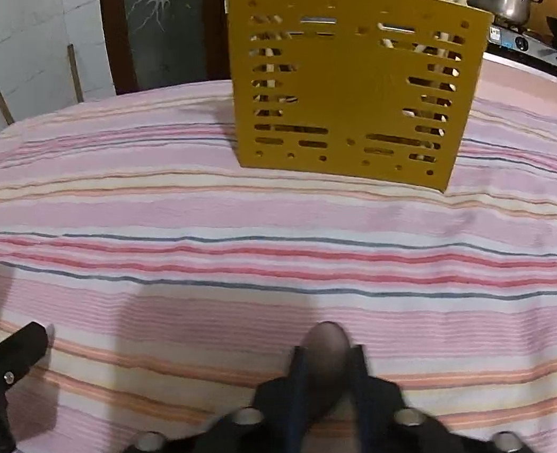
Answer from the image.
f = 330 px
What's the camera depth reading for pixel (432, 351)?
Answer: 12.1 centimetres from the camera.
Would you say pixel (465, 294) is behind pixel (101, 86), depth-wise, from the camera's view?
Answer: No.
How far into the scene is pixel (440, 74), counting from the camera?
Answer: 16.0 centimetres.
Between pixel (101, 86) and pixel (465, 294), what's the distance?
Answer: ~188.4 centimetres
Relative to the camera, is pixel (479, 110) farther off than pixel (242, 268)?
Answer: Yes.
Could you check if pixel (441, 252) is closer to the camera than 20 centimetres?
Answer: Yes.
